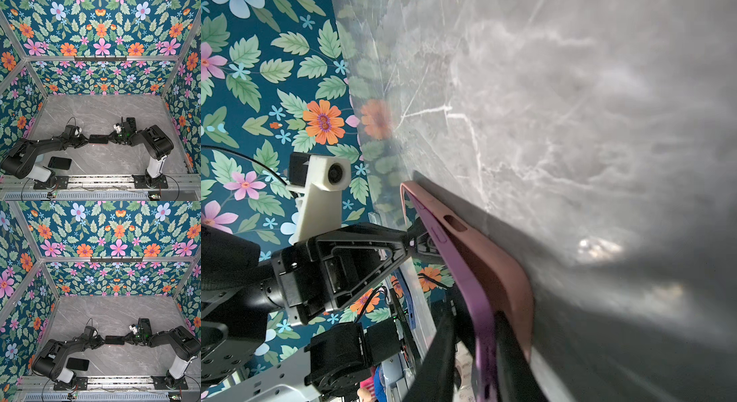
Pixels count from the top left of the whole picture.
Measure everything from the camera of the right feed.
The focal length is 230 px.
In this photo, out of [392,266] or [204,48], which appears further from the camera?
[204,48]

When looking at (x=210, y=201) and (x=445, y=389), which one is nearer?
(x=445, y=389)

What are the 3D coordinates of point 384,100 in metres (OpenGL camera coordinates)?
(-0.088, 0.099, -0.234)

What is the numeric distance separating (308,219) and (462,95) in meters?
0.196

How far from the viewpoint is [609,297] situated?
5.9 cm

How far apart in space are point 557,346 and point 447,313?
41mm

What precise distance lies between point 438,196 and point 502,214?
0.232ft

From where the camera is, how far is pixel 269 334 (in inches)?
25.13

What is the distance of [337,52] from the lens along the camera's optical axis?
574 mm

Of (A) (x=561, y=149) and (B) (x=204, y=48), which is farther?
(B) (x=204, y=48)

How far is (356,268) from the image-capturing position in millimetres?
219

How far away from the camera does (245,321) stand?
0.775ft

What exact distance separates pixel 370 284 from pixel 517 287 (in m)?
0.171

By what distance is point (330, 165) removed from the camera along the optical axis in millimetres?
222

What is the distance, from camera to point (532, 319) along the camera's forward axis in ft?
0.288

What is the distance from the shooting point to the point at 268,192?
574mm

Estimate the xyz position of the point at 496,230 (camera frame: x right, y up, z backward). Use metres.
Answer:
(0.012, -0.012, -0.099)
